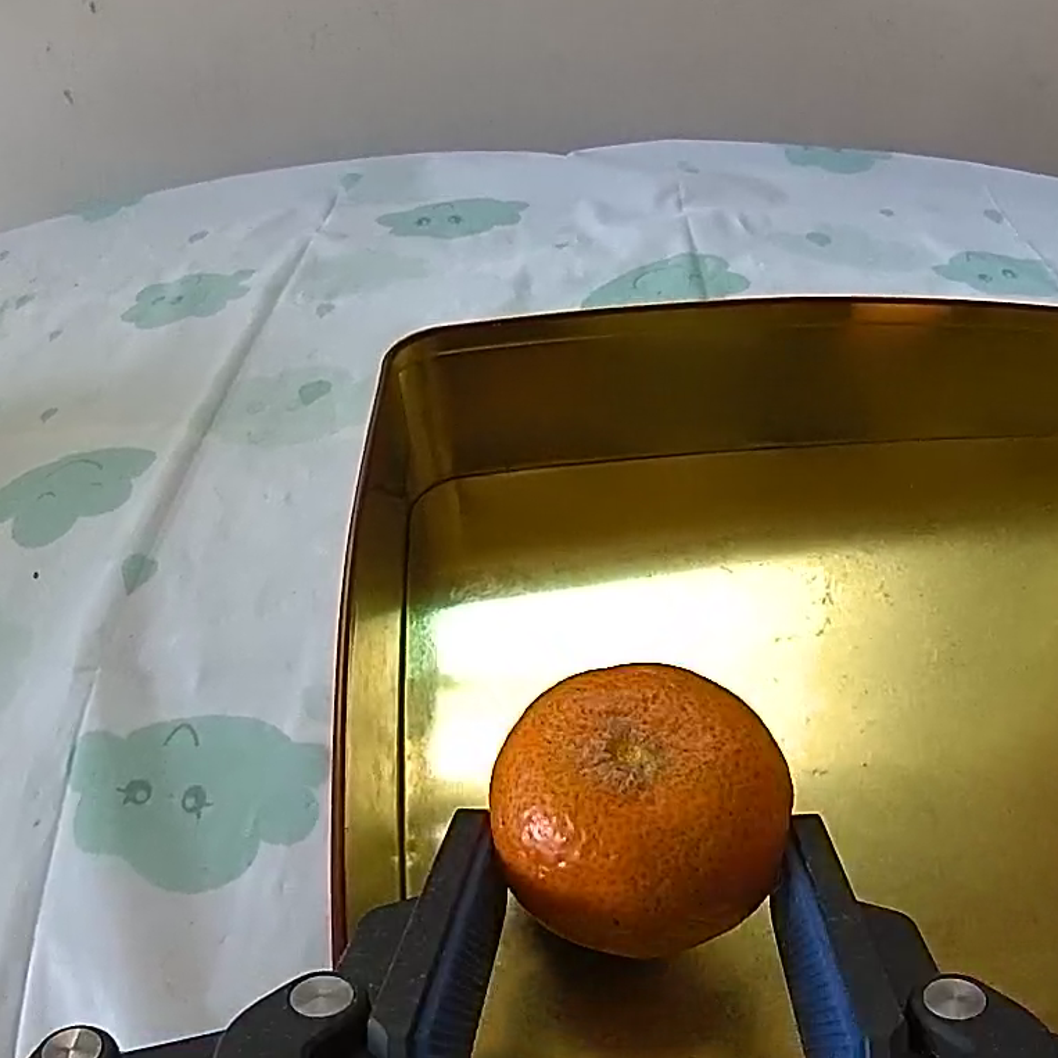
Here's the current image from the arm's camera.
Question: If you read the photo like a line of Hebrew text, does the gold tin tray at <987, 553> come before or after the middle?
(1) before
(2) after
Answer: 1

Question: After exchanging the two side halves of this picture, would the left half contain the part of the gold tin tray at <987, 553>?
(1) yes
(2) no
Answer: 1

